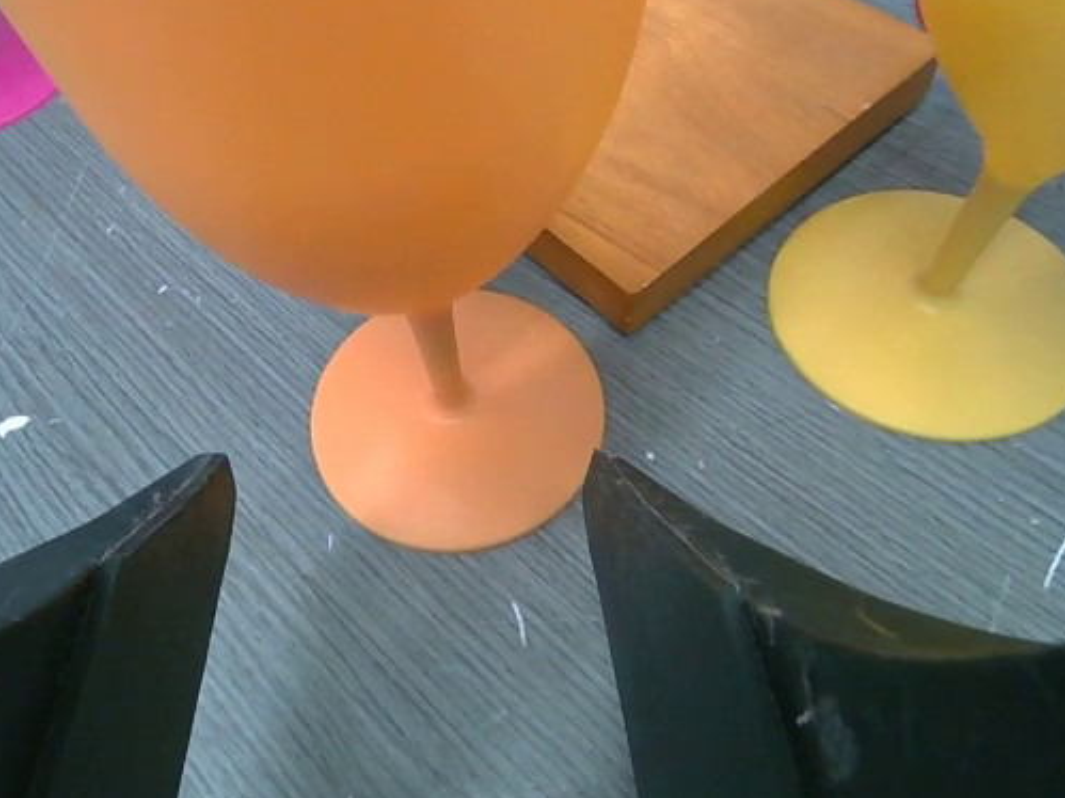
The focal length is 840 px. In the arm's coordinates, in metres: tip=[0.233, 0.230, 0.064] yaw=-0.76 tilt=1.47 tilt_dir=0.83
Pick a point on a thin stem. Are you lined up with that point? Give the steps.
Thin stem: pixel (995, 199)
Going straight down, the gripper lands at: (405, 474)
Gap right in the picture: about 0.121 m
Gap up in the picture: about 0.056 m
Picture right, in the arm's axes = (cos(yaw), sin(yaw)) = (cos(-0.76), sin(-0.76)) = (0.725, -0.689)
Picture up, in the arm's axes = (-sin(yaw), cos(yaw)) = (0.689, 0.725)
Move = gap right * picture right + gap up * picture up = 0.121 * (0.725, -0.689) + 0.056 * (0.689, 0.725) = (0.126, -0.043) m
New position = tip + move = (0.233, 0.230) + (0.126, -0.043) = (0.359, 0.187) m
Distance to move = sqrt(0.126^2 + (-0.043)^2) = 0.133 m
Lined up (within 0.02 m)? 0.133 >= 0.02, so no
